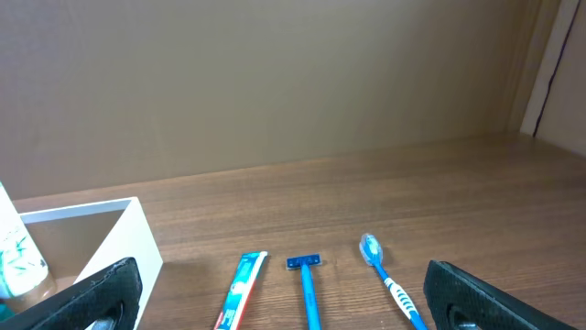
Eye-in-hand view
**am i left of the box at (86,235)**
No

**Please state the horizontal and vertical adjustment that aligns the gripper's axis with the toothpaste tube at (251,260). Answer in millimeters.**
To center the toothpaste tube at (251,260) on the tool axis, the gripper moves 48 mm left and 182 mm down.

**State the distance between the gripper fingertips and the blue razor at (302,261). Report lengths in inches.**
The gap is 10.6 in.

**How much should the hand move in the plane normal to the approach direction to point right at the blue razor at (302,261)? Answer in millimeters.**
In the gripper's frame, pointing the fingers straight at the blue razor at (302,261) calls for a shift of 13 mm right and 180 mm down.

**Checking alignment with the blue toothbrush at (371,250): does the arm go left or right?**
Hmm, right.

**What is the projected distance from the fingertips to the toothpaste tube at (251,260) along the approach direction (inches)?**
The toothpaste tube at (251,260): 8.0 in.

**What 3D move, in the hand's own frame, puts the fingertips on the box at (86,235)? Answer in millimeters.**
The fingertips will meet the box at (86,235) after a gripper-frame move of 251 mm left, 157 mm down and 218 mm forward.

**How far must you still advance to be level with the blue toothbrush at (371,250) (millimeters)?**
Approximately 197 mm.

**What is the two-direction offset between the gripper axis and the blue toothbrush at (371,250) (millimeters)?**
Move the gripper 92 mm right and 161 mm down.

